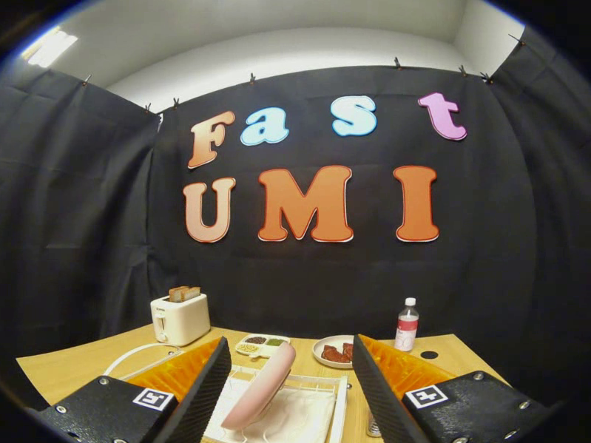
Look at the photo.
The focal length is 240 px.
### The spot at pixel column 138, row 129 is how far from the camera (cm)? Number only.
105.4

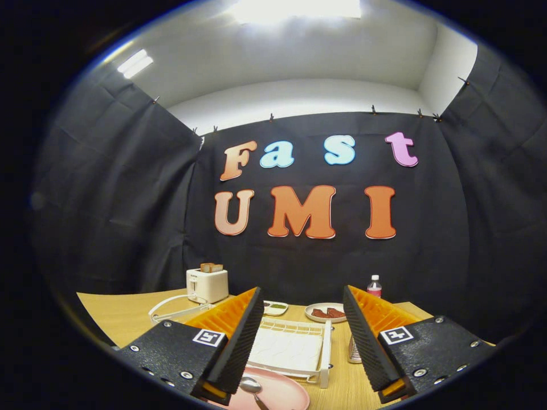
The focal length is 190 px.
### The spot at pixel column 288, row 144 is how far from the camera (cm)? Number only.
113.6

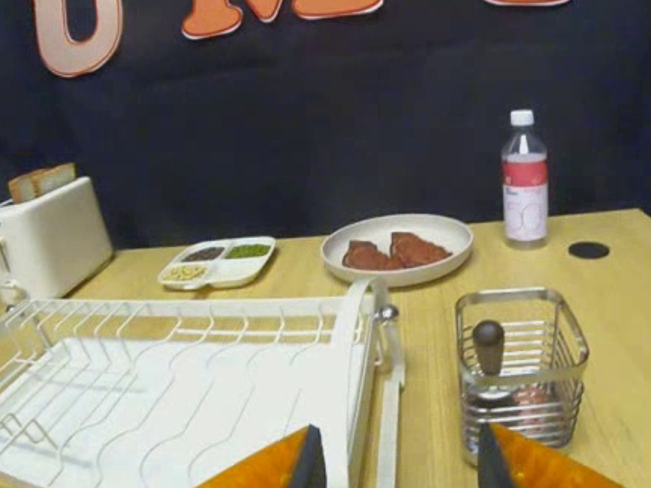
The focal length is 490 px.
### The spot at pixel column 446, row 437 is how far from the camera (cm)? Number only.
29.7

